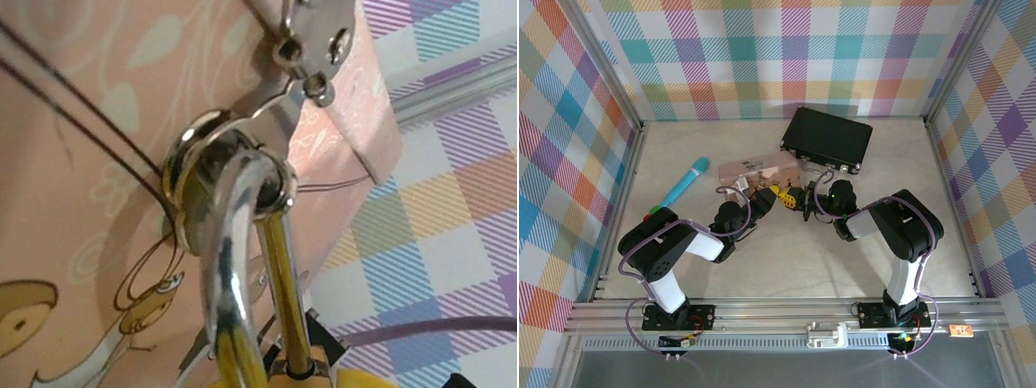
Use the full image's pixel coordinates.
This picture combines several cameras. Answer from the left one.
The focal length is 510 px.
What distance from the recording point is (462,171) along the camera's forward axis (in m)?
0.750

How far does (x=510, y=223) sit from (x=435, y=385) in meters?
0.252

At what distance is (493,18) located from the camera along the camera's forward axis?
0.677 m

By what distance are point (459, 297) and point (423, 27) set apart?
374 millimetres

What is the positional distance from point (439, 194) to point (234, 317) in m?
0.751

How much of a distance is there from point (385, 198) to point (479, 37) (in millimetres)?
268

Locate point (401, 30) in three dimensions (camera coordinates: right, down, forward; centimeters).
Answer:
(19.0, -21.8, 66.8)

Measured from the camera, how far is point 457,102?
0.781m

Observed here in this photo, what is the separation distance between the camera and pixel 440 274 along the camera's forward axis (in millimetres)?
708

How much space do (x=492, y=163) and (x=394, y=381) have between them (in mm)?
351

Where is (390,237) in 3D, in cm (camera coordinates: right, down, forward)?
(20.2, 6.8, 75.7)

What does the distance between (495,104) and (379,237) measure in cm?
27.8

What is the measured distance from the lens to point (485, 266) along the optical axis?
0.688m

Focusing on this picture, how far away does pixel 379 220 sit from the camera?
77.5cm

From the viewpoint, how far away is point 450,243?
719 mm

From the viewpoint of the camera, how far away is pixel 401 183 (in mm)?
783

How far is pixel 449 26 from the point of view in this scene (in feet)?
2.223

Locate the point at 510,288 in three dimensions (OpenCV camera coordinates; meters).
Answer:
(0.346, 0.130, 0.665)
